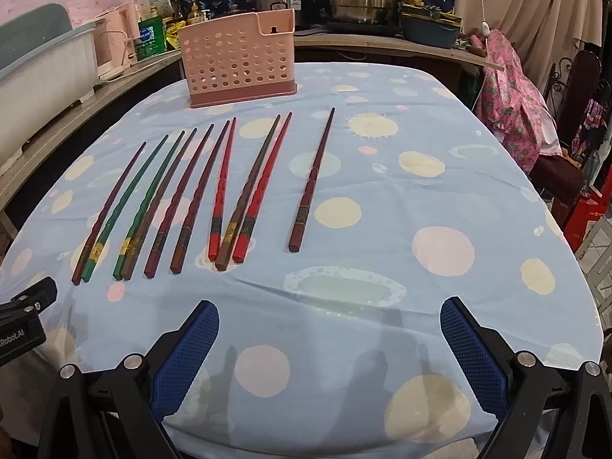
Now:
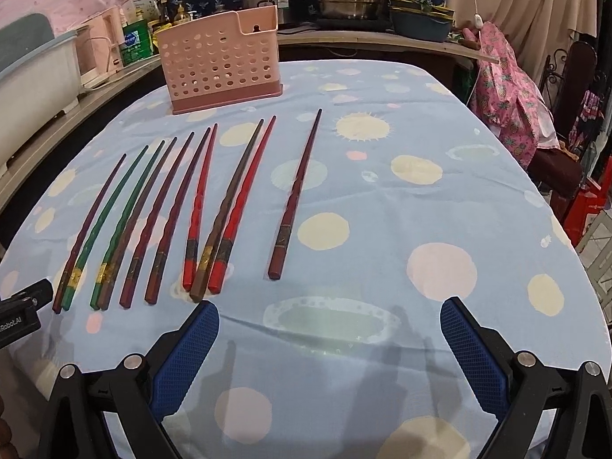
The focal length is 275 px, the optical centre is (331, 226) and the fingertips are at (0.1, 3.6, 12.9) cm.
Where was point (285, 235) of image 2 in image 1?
[303, 214]
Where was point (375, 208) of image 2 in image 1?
[384, 195]
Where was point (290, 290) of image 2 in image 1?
[307, 260]
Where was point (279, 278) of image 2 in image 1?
[298, 250]
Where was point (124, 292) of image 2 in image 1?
[149, 262]
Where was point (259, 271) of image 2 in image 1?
[279, 244]
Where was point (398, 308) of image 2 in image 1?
[404, 279]
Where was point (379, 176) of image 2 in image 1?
[388, 168]
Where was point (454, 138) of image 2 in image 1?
[457, 138]
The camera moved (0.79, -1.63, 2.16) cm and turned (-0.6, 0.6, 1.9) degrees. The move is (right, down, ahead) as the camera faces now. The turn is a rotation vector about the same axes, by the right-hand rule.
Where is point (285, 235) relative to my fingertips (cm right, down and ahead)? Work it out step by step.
Same point in image 1: (303, 214)
Lens distortion: small
Corrected for the turn = (303, 214) rotated by (0.6, -0.6, -1.9) degrees = (300, 212)
Shift in y = 212 - 235 = -23 px
Pixels from centre = 212 - 226 = -14 px
Depth = (focal length × move down - pixels from centre × move ahead) / shift = (275 × (-1.63) - (-14) × 2.16) / (-23) = (-448.25 - (-30.24)) / (-23) = -418.01 / (-23) = 18.2 cm
Right of the camera = (x - centre x) × depth / focal length = (285 - 331) × 18.2 / 275 = -3.0 cm
Down from the camera = (y - centre y) × depth / focal length = (235 - 226) × 18.2 / 275 = 0.6 cm
From the fingertips = (right, down, depth) - fingertips = (-3.0, 0.6, 18.2) - (0.1, 3.6, 12.9) = (-3.1, -3.0, 5.3) cm
Between the fingers? no
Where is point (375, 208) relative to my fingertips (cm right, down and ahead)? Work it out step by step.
Same point in image 1: (384, 195)
Lens distortion: small
Corrected for the turn = (384, 195) rotated by (0.6, -0.6, -1.9) degrees = (380, 190)
Shift in y = 190 - 208 = -18 px
Pixels from centre = 190 - 226 = -36 px
Depth = (focal length × move down - pixels from centre × move ahead) / shift = (275 × (-1.63) - (-36) × 2.16) / (-18) = (-448.25 - (-77.76)) / (-18) = -370.49 / (-18) = 20.6 cm
Right of the camera = (x - centre x) × depth / focal length = (375 - 331) × 20.6 / 275 = 3.3 cm
Down from the camera = (y - centre y) × depth / focal length = (208 - 226) × 20.6 / 275 = -1.3 cm
From the fingertips = (right, down, depth) - fingertips = (3.3, -1.3, 20.6) - (0.1, 3.6, 12.9) = (3.2, -4.9, 7.7) cm
Between the fingers? no
